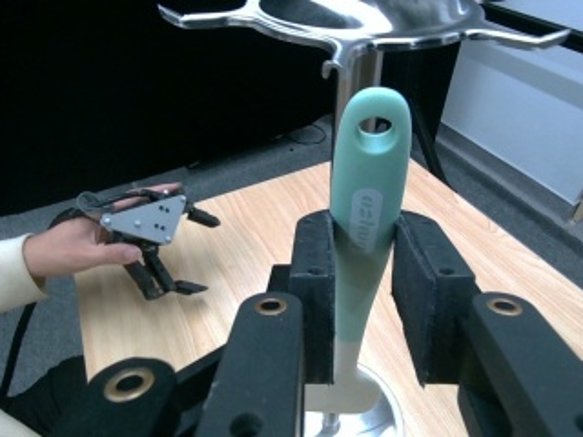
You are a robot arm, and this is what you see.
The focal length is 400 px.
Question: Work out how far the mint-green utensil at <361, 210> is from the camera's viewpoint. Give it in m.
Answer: 0.099 m

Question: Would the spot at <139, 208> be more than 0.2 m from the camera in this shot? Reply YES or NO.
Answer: YES

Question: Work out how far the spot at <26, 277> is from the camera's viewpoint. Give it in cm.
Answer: 44.7 cm

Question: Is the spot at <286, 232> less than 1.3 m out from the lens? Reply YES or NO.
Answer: YES

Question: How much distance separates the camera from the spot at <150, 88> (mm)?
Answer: 1462 mm

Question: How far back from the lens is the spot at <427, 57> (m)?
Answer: 1.424 m

